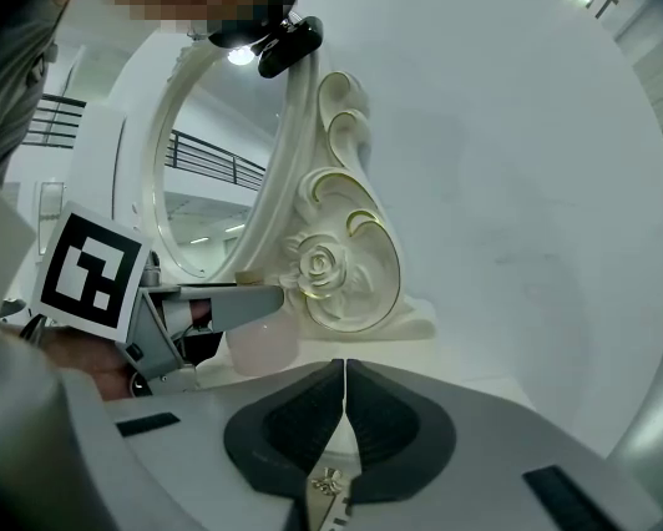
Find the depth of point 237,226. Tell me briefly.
Point 237,226 is at a depth of 437.0 centimeters.

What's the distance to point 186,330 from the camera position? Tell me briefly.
Point 186,330 is at a depth of 12.7 centimeters.

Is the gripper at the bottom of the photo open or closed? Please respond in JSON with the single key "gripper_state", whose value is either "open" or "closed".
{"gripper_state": "closed"}

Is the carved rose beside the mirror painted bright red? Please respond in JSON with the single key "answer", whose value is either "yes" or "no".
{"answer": "no"}

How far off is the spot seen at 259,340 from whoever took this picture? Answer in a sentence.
The picture puts the spot seen at 259,340 at a depth of 18.8 centimeters.

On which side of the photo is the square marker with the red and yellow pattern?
Left side; its pattern is black and white.

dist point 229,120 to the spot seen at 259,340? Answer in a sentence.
The estimated distance from the spot seen at 259,340 to point 229,120 is 484.2 centimeters.

